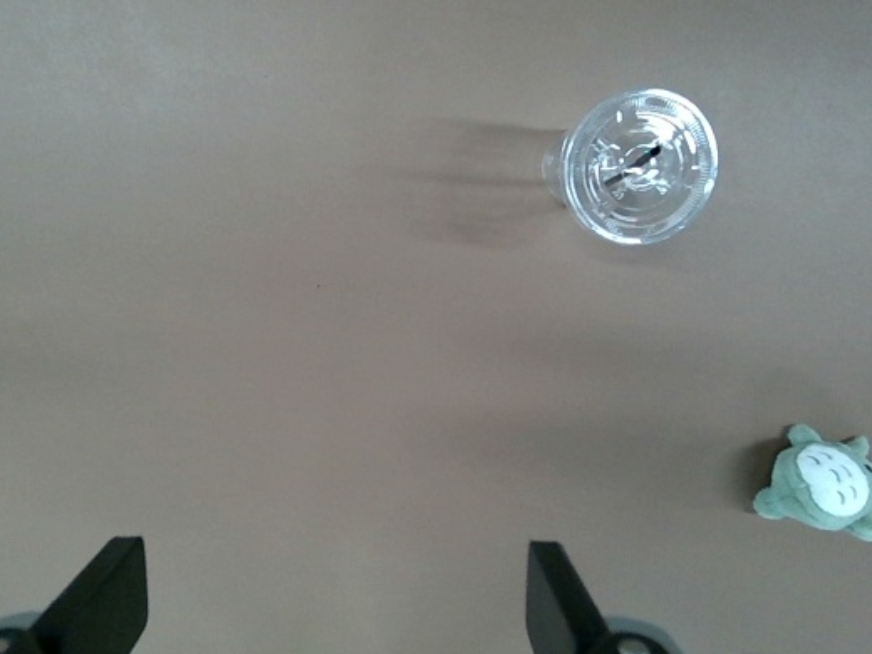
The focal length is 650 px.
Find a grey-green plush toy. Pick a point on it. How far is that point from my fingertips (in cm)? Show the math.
Where the fingertips would meet: pixel (343, 557), depth ≈ 16.4 cm
Grey-green plush toy: pixel (827, 487), depth ≈ 55.1 cm
Ahead = object depth - fingertip depth = 55.1 - 16.4 = 38.7 cm
Right of the fingertips ≈ 38.9 cm
Down from the fingertips ≈ 8.3 cm
Total distance = √(ahead² + right² + down²) = √(38.7² + 38.9² + 8.3²) = 55.5 cm
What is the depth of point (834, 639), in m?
0.661
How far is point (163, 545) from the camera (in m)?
0.633
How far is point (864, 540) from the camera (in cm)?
63.4
